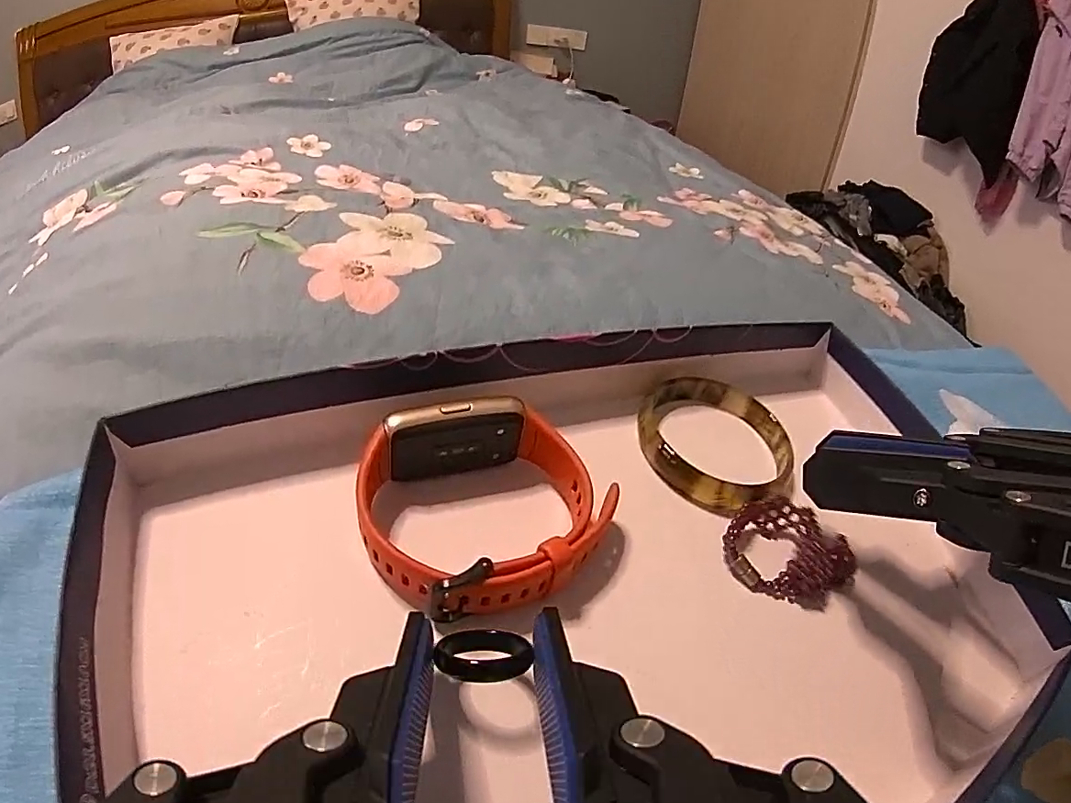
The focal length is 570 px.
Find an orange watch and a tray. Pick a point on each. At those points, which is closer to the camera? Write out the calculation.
Orange watch: pixel (461, 436), depth ≈ 16.6 cm
Tray: pixel (221, 602), depth ≈ 14.1 cm
Depths: 14.1 < 16.6
Answer: tray
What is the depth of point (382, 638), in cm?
14.0
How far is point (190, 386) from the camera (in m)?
0.303
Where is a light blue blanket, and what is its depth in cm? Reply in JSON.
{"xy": [343, 192], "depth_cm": 48.6}
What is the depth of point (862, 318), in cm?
49.3
